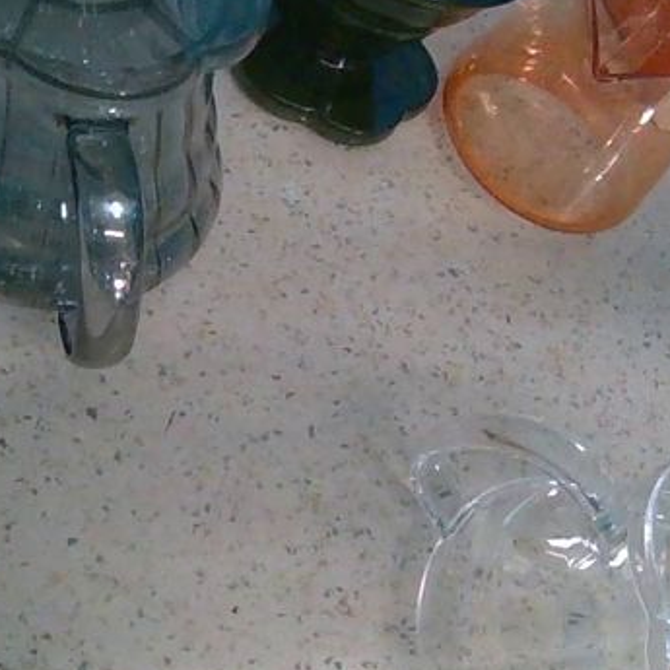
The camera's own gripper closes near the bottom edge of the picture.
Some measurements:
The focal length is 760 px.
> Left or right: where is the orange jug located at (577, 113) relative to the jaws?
right
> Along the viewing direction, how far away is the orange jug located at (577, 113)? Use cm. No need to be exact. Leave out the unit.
37
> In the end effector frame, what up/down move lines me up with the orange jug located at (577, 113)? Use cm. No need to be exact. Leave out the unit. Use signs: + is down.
-2
